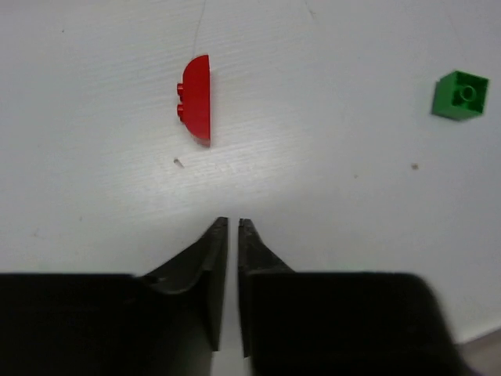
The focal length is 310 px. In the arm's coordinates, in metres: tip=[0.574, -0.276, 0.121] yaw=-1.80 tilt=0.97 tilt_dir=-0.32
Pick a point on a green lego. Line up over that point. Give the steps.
Green lego: at (459, 92)
Going straight down, the gripper lands at: (223, 221)
Offset right in the image ≈ 0.194 m
Offset up in the image ≈ 0.107 m
Image right, in the arm's axes = (cos(yaw), sin(yaw)) = (cos(-1.80), sin(-1.80)) = (-0.227, -0.974)
Image up, in the arm's axes = (-sin(yaw), cos(yaw)) = (0.974, -0.227)
Move = offset right · image right + offset up · image up = 0.194 · (-0.227, -0.974) + 0.107 · (0.974, -0.227) = (0.060, -0.213) m
New position = tip + move = (0.574, -0.276) + (0.060, -0.213) = (0.634, -0.489) m
Length of the move = √(0.060² + (-0.213)²) = 0.221 m
Lined up before moving (within 0.02 m)? 0.221 ≥ 0.02, so no
